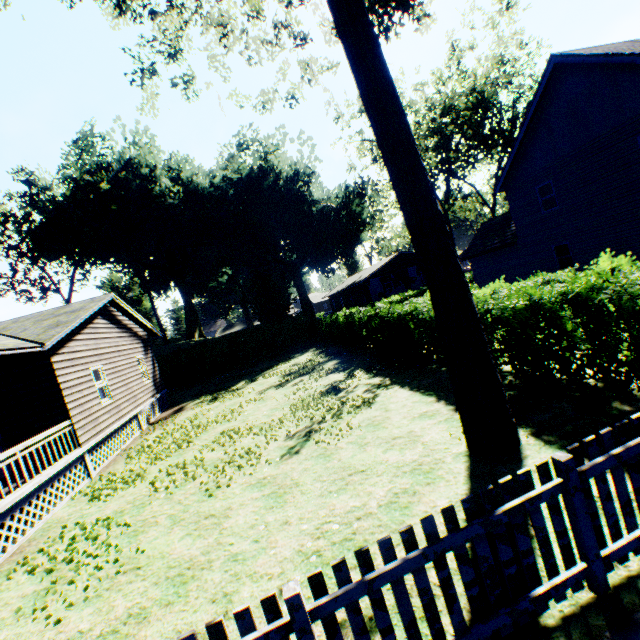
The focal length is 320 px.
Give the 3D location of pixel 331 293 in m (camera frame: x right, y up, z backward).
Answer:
(1.86, 4.29, -51.78)

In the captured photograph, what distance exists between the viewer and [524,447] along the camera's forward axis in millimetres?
5227

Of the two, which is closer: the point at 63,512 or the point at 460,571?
the point at 460,571

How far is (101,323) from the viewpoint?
14.6 metres

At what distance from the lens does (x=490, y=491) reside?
2.71 m

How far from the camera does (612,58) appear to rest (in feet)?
43.2

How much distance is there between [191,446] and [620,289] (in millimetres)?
11555

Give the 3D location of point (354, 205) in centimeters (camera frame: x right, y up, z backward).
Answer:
(402, 1334, -3728)

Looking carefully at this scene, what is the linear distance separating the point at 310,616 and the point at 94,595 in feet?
15.4

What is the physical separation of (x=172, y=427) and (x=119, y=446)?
2034 millimetres

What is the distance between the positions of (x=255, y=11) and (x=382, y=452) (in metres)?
11.2

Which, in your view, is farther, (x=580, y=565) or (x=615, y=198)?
(x=615, y=198)

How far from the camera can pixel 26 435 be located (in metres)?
10.2

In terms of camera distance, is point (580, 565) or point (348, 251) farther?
point (348, 251)

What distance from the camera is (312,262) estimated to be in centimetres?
4709

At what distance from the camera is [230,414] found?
13297 mm

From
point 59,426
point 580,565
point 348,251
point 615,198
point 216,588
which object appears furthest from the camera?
point 348,251

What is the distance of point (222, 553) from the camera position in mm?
4926

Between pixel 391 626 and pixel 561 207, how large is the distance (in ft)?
69.9

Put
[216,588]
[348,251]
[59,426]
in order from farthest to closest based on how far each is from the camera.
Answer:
[348,251], [59,426], [216,588]

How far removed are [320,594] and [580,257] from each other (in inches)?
833

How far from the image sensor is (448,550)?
8.43ft

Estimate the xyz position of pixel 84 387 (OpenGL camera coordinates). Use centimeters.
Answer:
(-857, -246, -1165)
